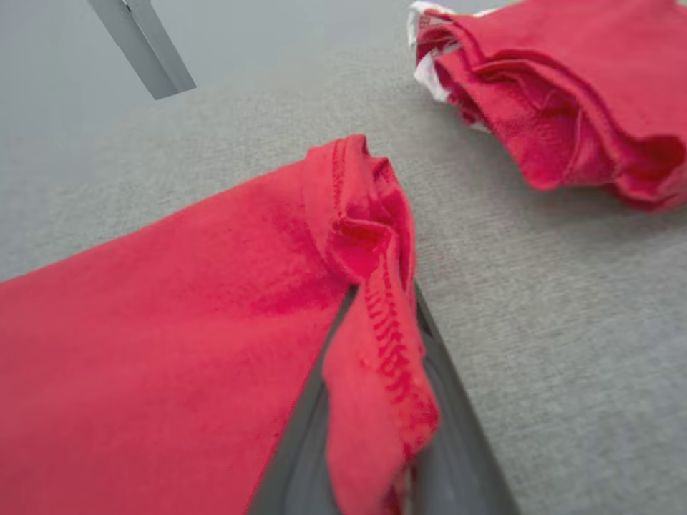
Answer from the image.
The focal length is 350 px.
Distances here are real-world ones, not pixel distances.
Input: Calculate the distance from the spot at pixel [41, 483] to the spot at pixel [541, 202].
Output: approx 0.188 meters
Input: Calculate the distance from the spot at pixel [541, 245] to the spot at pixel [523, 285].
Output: approx 0.019 meters
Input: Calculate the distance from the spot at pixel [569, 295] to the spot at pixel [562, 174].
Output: approx 0.041 meters
